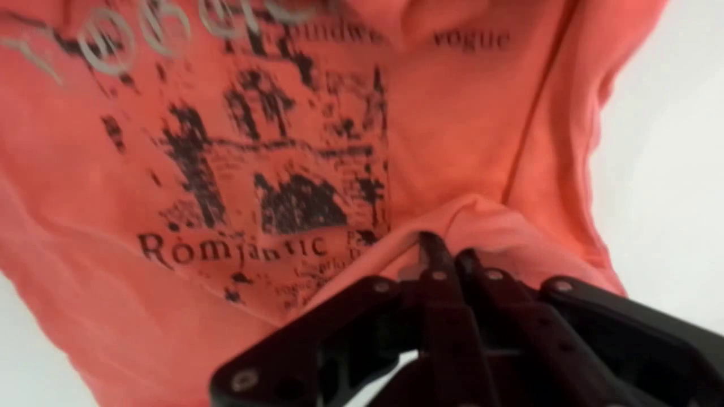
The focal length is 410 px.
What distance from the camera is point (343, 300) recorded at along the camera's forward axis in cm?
11.4

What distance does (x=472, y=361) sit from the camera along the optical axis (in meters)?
0.084

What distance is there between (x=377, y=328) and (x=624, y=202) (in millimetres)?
162

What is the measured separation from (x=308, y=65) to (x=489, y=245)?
9.4 cm

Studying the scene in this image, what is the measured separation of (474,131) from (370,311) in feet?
0.275

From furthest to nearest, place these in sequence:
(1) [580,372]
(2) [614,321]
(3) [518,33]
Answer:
(3) [518,33] > (2) [614,321] > (1) [580,372]

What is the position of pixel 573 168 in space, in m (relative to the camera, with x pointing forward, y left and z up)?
(0.163, -0.083, 0.014)

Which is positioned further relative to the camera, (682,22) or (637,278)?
(637,278)

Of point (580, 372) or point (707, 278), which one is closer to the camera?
point (580, 372)

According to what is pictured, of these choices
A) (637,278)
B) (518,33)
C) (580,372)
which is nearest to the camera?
(580,372)

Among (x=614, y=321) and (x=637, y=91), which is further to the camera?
(x=637, y=91)

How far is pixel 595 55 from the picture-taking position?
0.146 m

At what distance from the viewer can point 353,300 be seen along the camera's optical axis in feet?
0.373

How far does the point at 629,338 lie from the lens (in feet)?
0.338

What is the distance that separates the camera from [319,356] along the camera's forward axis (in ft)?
0.309

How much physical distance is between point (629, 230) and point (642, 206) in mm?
16

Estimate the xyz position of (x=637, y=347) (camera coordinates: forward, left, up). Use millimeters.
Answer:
(102, -67, -35)

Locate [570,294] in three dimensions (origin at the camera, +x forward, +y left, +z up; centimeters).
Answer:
(11.6, -5.8, -2.5)

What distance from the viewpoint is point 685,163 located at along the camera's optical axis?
7.74 inches

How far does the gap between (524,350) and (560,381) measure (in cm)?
1.5

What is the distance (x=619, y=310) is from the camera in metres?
0.108

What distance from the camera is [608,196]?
0.684 feet
